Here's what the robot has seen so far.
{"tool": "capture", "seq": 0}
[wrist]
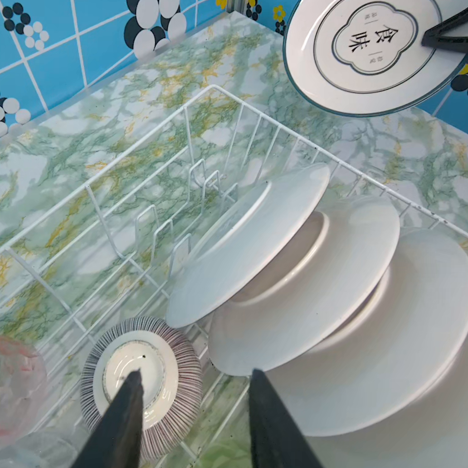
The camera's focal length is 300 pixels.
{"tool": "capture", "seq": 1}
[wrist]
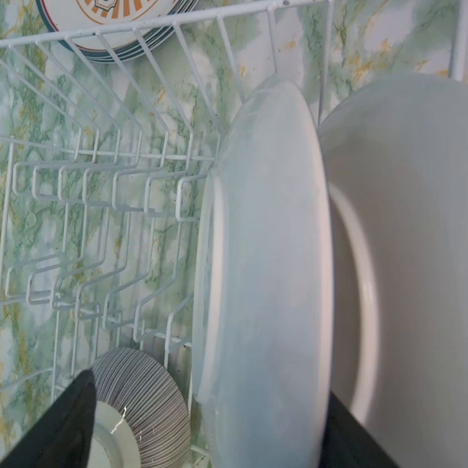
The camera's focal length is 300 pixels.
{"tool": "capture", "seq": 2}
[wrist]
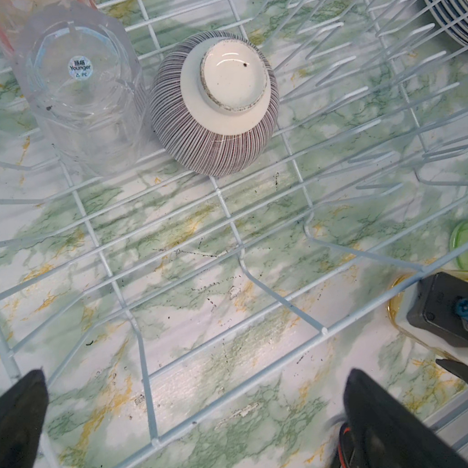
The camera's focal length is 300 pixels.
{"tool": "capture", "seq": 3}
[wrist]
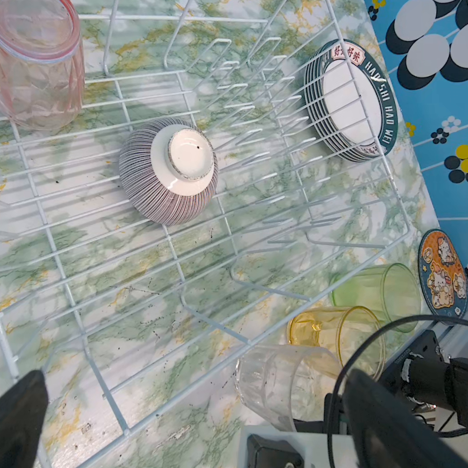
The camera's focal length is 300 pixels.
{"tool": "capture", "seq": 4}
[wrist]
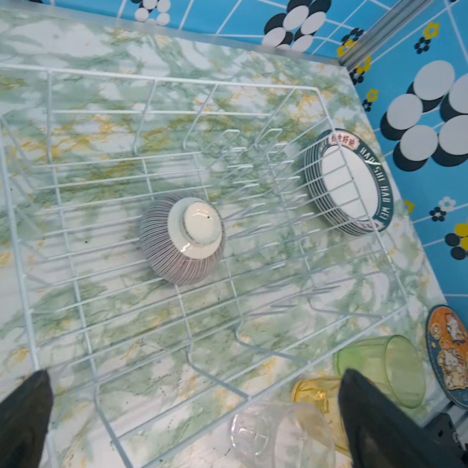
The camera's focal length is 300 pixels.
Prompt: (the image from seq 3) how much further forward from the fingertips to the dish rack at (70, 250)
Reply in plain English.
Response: Roughly 201 mm ahead of the tips.

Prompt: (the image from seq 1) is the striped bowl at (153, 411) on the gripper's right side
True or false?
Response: False

